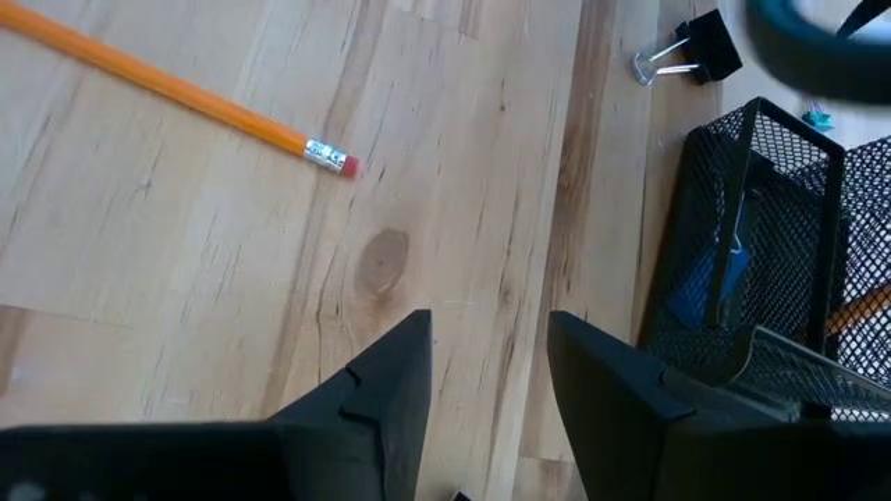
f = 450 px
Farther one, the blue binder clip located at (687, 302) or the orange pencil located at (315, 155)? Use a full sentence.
Between the blue binder clip located at (687, 302) and the orange pencil located at (315, 155), the more distant from the lens is the blue binder clip.
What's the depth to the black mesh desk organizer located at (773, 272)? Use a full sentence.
Looking through the camera, the black mesh desk organizer located at (773, 272) is about 21.5cm away.
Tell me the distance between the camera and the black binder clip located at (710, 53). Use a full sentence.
The z-distance from the camera to the black binder clip located at (710, 53) is 22.8cm.
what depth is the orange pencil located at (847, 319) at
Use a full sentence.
The camera is separated from the orange pencil located at (847, 319) by 22.3cm.
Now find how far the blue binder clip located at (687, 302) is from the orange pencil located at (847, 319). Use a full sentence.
The estimated distance from the blue binder clip located at (687, 302) to the orange pencil located at (847, 319) is 10.2cm.
